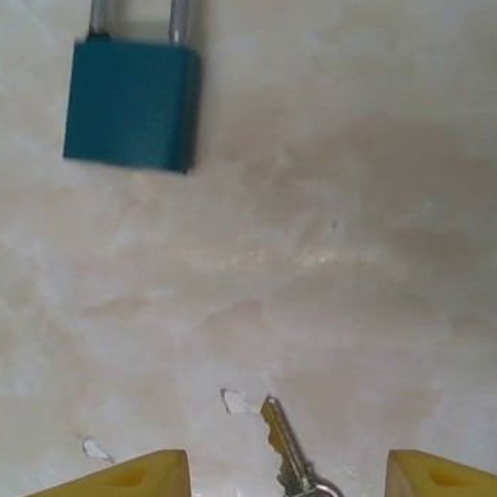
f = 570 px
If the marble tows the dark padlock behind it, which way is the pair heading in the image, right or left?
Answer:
right
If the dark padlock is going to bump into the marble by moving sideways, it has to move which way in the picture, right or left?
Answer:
right
